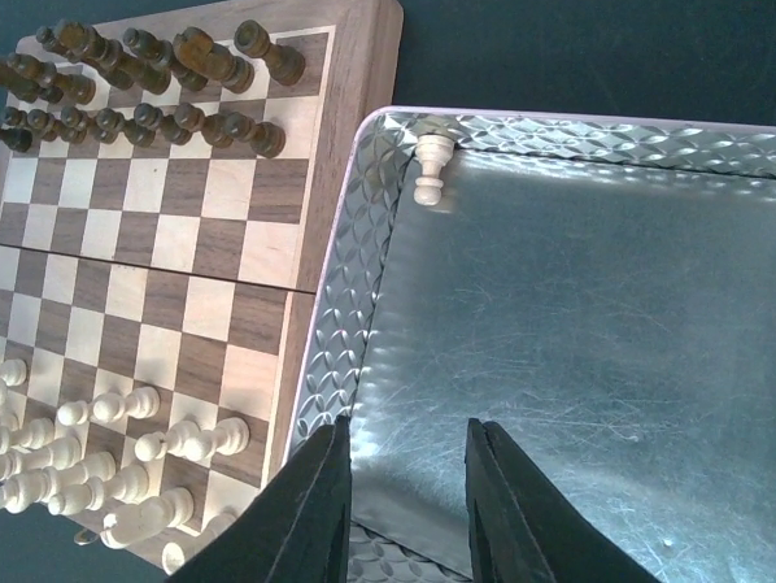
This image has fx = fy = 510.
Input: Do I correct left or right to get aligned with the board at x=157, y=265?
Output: left
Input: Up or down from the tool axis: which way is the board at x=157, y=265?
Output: down
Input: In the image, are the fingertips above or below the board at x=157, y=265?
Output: below
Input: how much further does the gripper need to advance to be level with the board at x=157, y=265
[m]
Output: 0.163
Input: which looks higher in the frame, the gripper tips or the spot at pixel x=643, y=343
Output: the spot at pixel x=643, y=343
